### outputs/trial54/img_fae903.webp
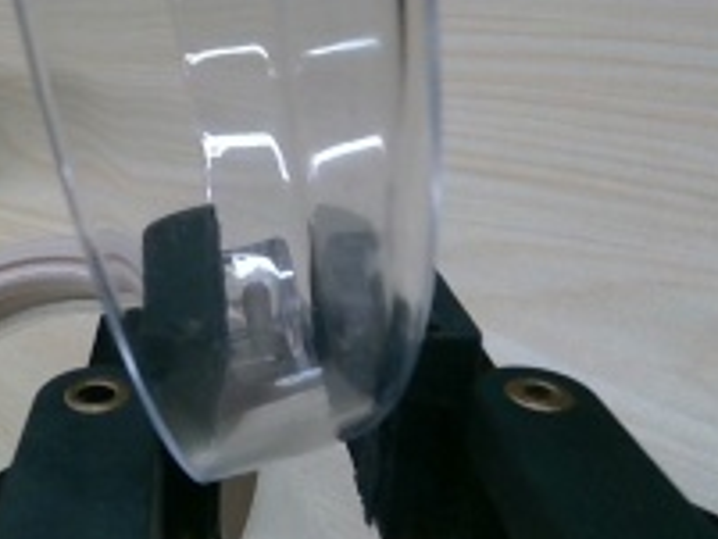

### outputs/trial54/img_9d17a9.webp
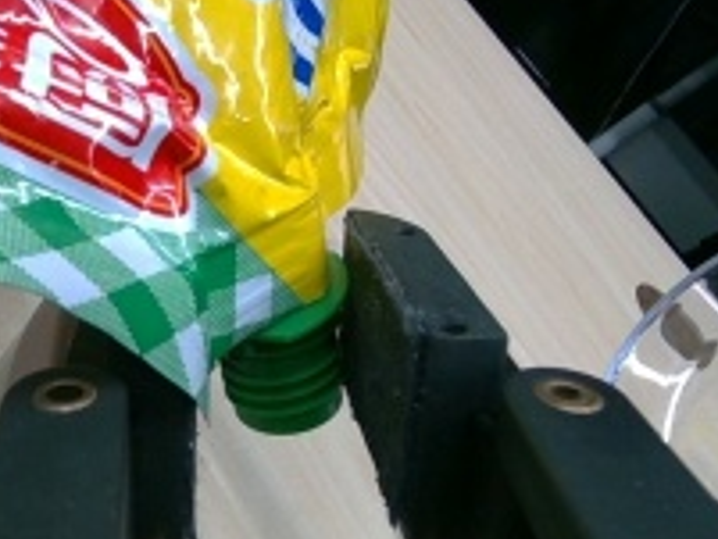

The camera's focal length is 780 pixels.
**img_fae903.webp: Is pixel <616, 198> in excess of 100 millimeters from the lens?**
Yep

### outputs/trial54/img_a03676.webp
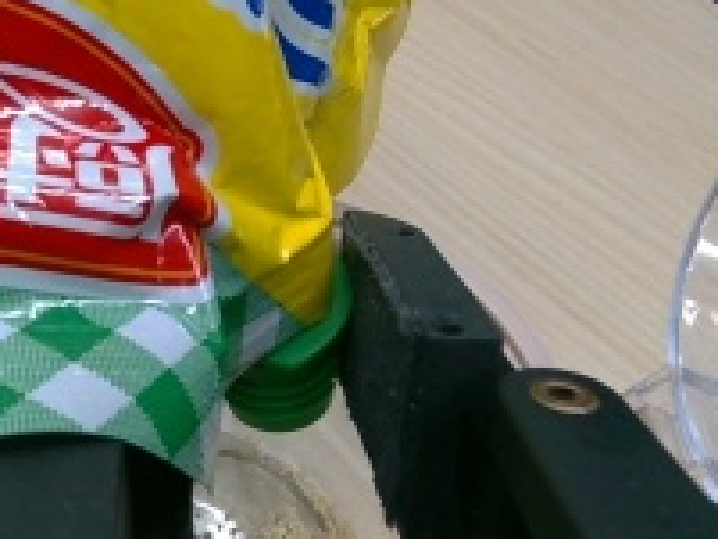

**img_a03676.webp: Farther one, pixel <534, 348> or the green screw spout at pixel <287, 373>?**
Pixel <534, 348>

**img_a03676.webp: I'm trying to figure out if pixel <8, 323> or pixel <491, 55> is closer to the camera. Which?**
Pixel <8, 323>

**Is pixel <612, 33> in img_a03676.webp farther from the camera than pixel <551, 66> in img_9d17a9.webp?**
Nope

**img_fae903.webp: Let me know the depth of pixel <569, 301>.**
Around 224 millimeters

